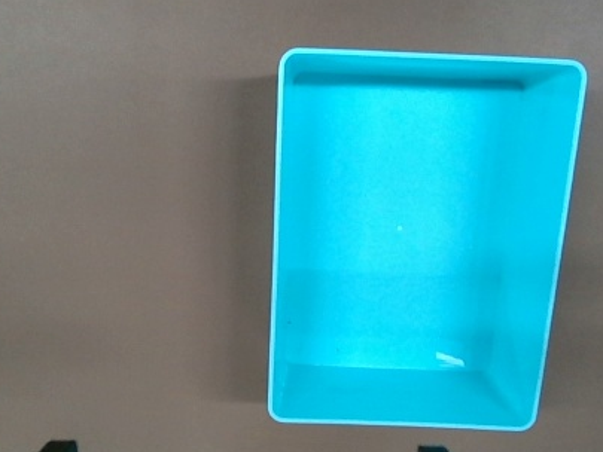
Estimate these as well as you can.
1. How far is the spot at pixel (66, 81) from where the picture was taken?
56.1cm
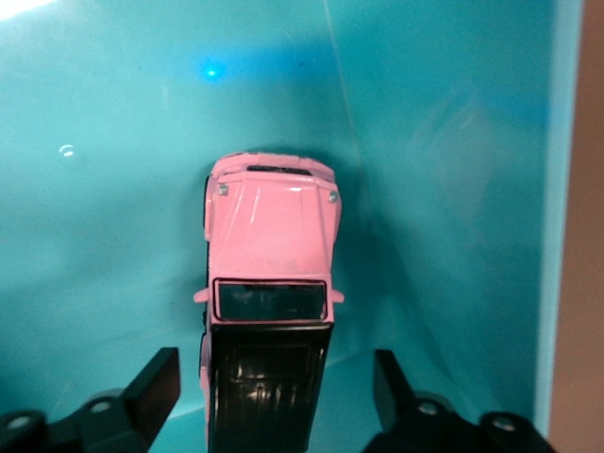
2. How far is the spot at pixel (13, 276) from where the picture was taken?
16.2cm
